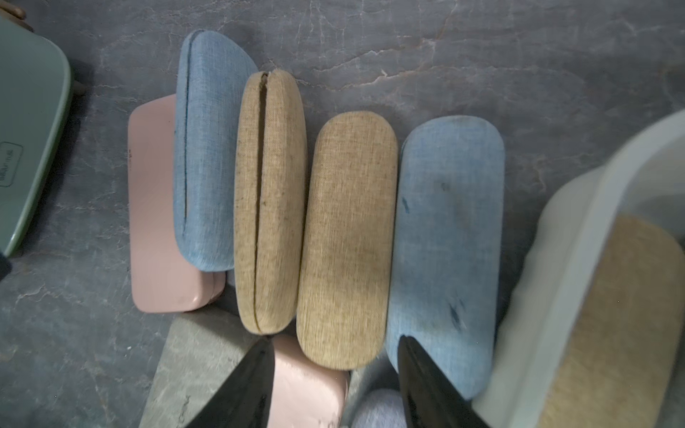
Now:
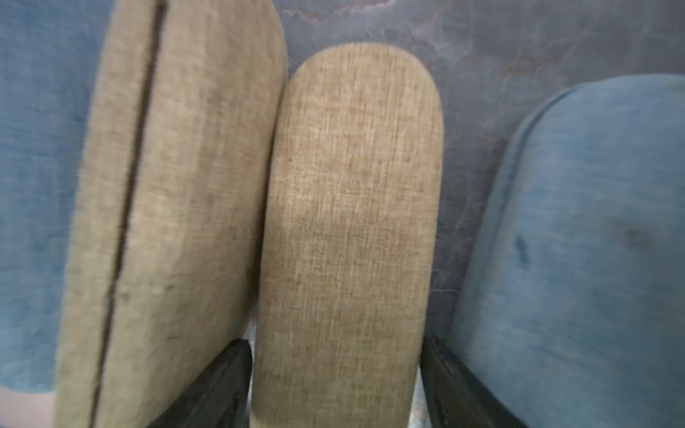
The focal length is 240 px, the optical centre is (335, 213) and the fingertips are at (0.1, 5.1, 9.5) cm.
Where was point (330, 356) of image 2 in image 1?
[341, 262]
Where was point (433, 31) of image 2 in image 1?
[396, 96]
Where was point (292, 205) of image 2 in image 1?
[322, 186]
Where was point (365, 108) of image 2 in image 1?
[357, 140]
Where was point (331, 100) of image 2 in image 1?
[341, 137]
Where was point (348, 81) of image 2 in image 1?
[348, 128]
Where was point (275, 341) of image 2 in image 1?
[313, 254]
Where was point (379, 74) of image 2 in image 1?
[364, 125]
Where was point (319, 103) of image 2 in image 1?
[335, 139]
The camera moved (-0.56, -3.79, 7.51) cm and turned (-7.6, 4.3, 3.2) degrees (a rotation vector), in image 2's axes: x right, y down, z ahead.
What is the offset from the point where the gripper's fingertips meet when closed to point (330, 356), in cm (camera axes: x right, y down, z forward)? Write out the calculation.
Same point in image 1: (341, 262)
Lens distortion: small
Without the rotation = (341, 262) rotated by (7.6, -4.3, -3.2) degrees = (325, 230)
Shift in y = 230 - 356 = -126 px
Pixels from centre = 230 - 213 = 17 px
Depth = (focal length × move down - pixels from centre × move ahead) / shift = (240 × (-3.79) - 17 × 7.51) / (-126) = (-909.6 - 127.67) / (-126) = -1037.27 / (-126) = 8.2 cm
Right of the camera ≈ -0.2 cm
Down from the camera ≈ 4.6 cm
Offset = (right, down, depth) - fingertips = (-0.2, 4.6, 8.2) - (0.1, 5.1, 9.5) = (-0.3, -0.5, -1.3) cm
Would closing now pinch that exact spot? yes
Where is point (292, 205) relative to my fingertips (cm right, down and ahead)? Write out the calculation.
Same point in image 1: (322, 186)
Lens distortion: small, but non-square pixels can throw off triangulation
Depth by eye ≈ 7.7 cm
Right of the camera = (x - centre x) × depth / focal length = (292 - 335) × 7.7 / 240 = -1.4 cm
Down from the camera = (y - centre y) × depth / focal length = (205 - 213) × 7.7 / 240 = -0.3 cm
Offset = (right, down, depth) - fingertips = (-1.4, -0.3, 7.7) - (0.1, 5.1, 9.5) = (-1.5, -5.4, -1.8) cm
Would closing now pinch that exact spot? no
